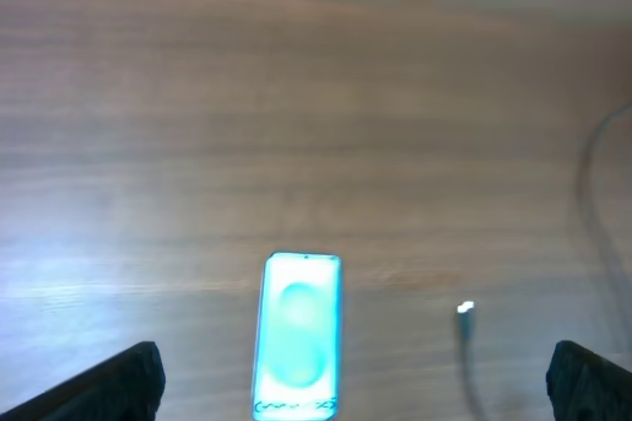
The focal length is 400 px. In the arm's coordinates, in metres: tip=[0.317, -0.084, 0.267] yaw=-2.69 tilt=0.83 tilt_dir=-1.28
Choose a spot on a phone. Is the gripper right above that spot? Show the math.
Phone: pixel (300, 318)
Going straight down, the gripper lands at: (302, 369)
Error right in the image: about -0.005 m
Error up in the image: about 0.045 m
Image right, in the arm's axes = (cos(yaw), sin(yaw)) = (cos(-2.69), sin(-2.69)) = (-0.900, -0.436)
Image up, in the arm's axes = (-sin(yaw), cos(yaw)) = (0.436, -0.900)
Move = error right * image right + error up * image up = -0.005 * (-0.900, -0.436) + 0.045 * (0.436, -0.900) = (0.024, -0.038) m
Target = tip + move = (0.317, -0.084) + (0.024, -0.038) = (0.341, -0.122) m
Distance to move = sqrt(0.024^2 + (-0.038)^2) = 0.045 m
Lined up (within 0.02 m)? 0.045 >= 0.02, so no
